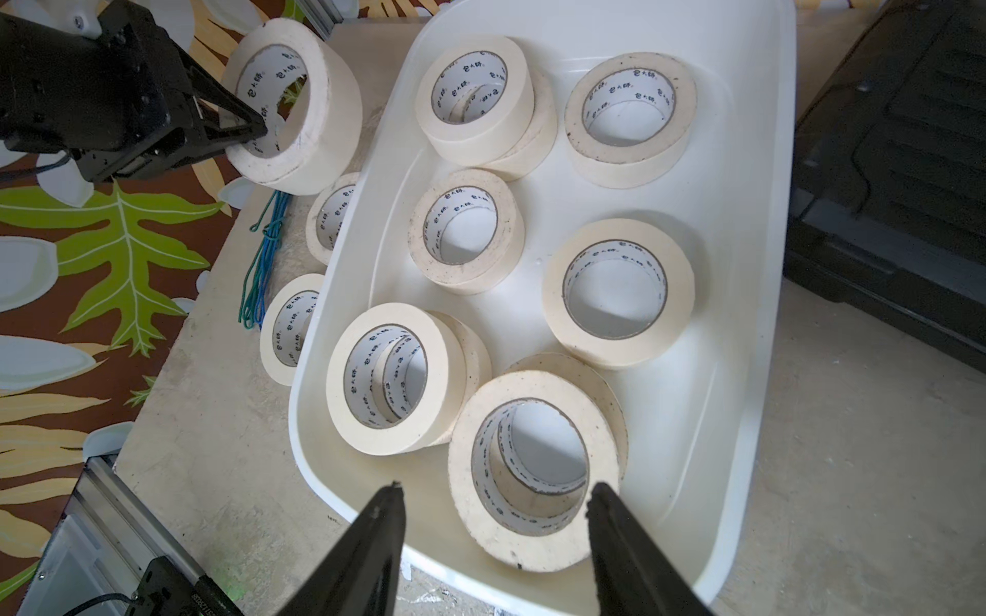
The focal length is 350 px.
[request] Which side of the frame, left or right, holds the held art tape roll at pixel (321, 107)?
(a) left
(b) right
[reply] a
[request] Is the gripper's right side, from the camera's view, the side facing the held art tape roll at pixel (321, 107)?
(a) yes
(b) no
[reply] b
